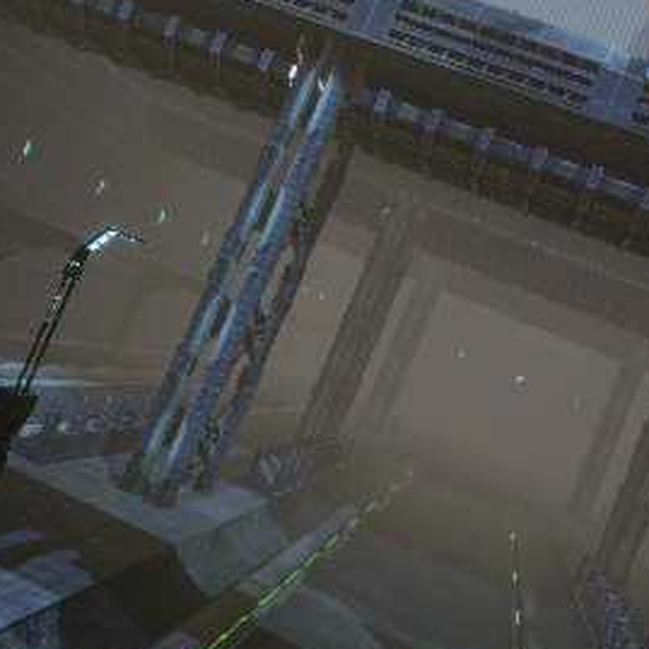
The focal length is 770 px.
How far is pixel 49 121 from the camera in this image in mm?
30738

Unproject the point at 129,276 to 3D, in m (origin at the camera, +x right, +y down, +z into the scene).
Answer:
(-9.77, -2.56, 40.86)

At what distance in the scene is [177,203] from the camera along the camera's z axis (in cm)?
4285

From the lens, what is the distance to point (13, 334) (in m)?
34.2

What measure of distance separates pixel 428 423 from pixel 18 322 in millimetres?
45810

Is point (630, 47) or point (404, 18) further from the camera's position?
point (630, 47)

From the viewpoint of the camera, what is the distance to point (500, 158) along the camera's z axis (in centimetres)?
1817

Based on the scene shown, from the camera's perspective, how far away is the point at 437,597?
24.1 m

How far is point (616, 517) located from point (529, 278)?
36.5 feet

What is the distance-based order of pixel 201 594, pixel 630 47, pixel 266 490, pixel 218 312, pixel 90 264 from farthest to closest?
pixel 630 47 → pixel 90 264 → pixel 266 490 → pixel 218 312 → pixel 201 594

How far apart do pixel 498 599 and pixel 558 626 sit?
8.21ft

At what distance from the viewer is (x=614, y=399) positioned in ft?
147

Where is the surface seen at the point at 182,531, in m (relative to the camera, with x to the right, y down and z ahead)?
(-3.07, 4.58, 17.85)

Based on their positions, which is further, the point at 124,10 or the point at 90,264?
the point at 90,264

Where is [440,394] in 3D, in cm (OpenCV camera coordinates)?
(1168, 679, 7568)

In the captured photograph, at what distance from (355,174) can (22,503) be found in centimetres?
2166

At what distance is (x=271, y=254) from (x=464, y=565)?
16473 millimetres

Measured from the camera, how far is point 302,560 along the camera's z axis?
66.3ft

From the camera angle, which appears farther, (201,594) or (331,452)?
(331,452)

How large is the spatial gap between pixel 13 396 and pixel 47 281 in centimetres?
2238

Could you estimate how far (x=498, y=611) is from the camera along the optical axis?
81.9 feet

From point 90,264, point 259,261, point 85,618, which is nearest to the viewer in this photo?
point 85,618

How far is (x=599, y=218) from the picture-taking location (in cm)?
1766
